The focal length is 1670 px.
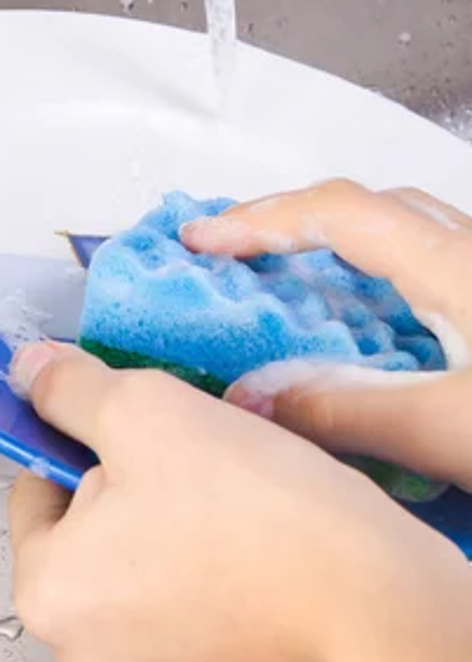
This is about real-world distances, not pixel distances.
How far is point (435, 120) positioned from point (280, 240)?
1.01ft

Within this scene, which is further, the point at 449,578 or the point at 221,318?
the point at 221,318

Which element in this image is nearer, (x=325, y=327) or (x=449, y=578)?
(x=449, y=578)

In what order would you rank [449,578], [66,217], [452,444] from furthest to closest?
[66,217] > [452,444] > [449,578]

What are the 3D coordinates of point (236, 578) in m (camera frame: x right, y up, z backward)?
(0.00, -0.07, -0.49)

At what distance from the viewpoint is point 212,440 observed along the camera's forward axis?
0.50 metres

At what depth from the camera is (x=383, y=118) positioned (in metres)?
0.78

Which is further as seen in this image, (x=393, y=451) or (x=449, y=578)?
(x=393, y=451)

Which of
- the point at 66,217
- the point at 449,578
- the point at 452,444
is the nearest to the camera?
the point at 449,578

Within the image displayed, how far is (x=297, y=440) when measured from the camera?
0.50m

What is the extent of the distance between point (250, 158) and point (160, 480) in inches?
12.2

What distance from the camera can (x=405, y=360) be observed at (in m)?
0.62

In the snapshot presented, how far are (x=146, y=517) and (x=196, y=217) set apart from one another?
202mm

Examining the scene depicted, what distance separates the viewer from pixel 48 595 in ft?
1.71

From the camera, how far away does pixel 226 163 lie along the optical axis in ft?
2.57

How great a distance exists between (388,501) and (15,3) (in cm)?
45

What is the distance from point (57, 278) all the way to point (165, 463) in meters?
0.23

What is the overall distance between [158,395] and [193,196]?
0.27m

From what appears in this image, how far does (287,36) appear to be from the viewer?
2.99 feet

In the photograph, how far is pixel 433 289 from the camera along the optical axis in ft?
2.08

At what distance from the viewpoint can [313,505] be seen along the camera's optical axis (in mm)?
477

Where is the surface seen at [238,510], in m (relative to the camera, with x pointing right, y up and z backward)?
(0.00, -0.05, -0.49)

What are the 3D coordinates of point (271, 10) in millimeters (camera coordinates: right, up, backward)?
(19, 175, -905)
